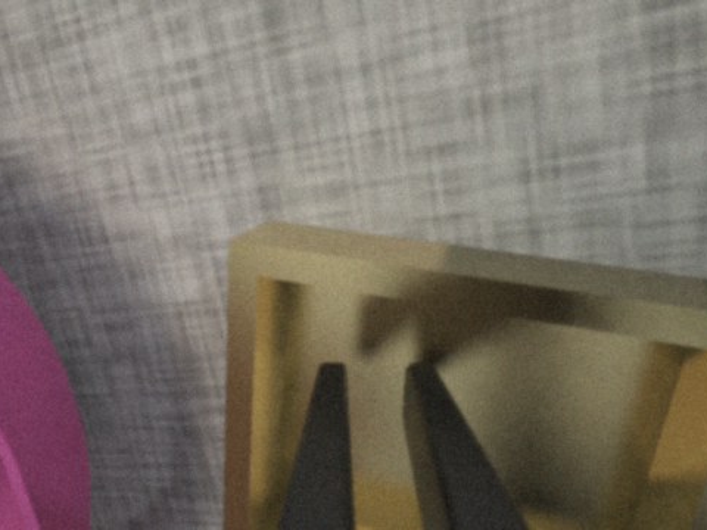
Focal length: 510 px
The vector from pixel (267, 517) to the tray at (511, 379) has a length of 3.1 inches.
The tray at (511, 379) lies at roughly 4.8 inches from the camera.
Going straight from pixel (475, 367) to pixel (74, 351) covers 4.7 inches.
